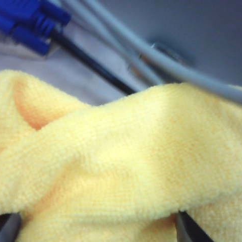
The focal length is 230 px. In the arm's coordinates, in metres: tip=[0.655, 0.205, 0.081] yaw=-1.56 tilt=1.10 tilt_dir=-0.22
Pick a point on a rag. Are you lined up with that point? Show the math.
Rag: pixel (115, 151)
Going straight down, the gripper lands at: (96, 209)
Offset right in the picture ≈ 0.002 m
Offset up in the picture ≈ 0.022 m
Picture right, in the arm's axes = (cos(yaw), sin(yaw)) = (cos(-1.56), sin(-1.56)) = (0.011, -1.000)
Picture up, in the arm's axes = (-sin(yaw), cos(yaw)) = (1.000, 0.011)
Move = offset right × picture right + offset up × picture up = 0.002 × (0.011, -1.000) + 0.022 × (1.000, 0.011) = (0.022, -0.002) m
New position = tip + move = (0.655, 0.205) + (0.022, -0.002) = (0.677, 0.203) m
Length of the move = √(0.022² + (-0.002)²) = 0.022 m
Lined up (within 0.02 m)? 0.022 ≥ 0.02, so no
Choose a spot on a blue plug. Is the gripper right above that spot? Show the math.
Blue plug: pixel (20, 22)
Going straight down, the gripper lands at: (96, 209)
Offset right in the picture ≈ -0.048 m
Offset up in the picture ≈ 0.081 m
Picture right, in the arm's axes = (cos(yaw), sin(yaw)) = (cos(-1.56), sin(-1.56)) = (0.011, -1.000)
Picture up, in the arm's axes = (-sin(yaw), cos(yaw)) = (1.000, 0.011)
Move = offset right × picture right + offset up × picture up = -0.048 × (0.011, -1.000) + 0.081 × (1.000, 0.011) = (0.080, 0.049) m
New position = tip + move = (0.655, 0.205) + (0.080, 0.049) = (0.735, 0.254) m
Length of the move = √(0.080² + 0.049²) = 0.094 m
Lined up (within 0.02 m)? 0.094 ≥ 0.02, so no
